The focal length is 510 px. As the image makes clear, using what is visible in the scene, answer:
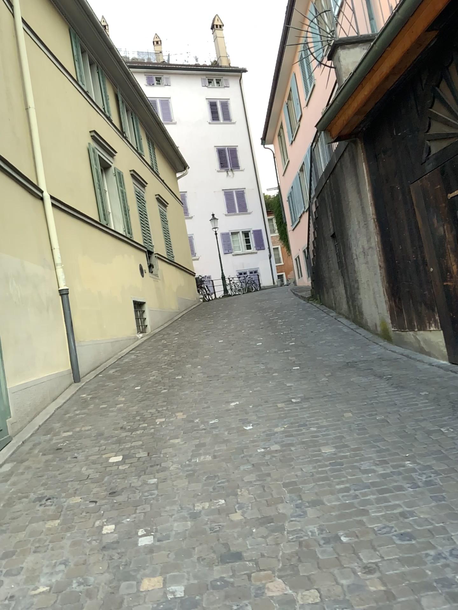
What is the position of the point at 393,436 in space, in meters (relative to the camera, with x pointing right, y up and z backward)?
(1.24, -1.01, -3.86)

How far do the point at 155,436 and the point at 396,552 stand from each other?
273 centimetres

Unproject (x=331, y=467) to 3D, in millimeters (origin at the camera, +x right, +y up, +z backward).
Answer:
(689, -1111, -3453)

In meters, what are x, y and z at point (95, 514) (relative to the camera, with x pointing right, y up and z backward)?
(-0.84, -1.33, -3.19)

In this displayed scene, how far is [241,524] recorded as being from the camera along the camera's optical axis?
9.30 feet

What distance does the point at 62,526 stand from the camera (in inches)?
121

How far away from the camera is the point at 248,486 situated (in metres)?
3.32

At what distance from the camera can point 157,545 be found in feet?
8.94

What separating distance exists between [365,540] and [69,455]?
288cm

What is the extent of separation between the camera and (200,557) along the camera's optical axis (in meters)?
2.56

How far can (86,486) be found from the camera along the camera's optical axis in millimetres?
3693

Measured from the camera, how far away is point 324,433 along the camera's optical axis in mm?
4113

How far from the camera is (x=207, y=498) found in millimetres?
3217

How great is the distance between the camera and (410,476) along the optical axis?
10.4 feet
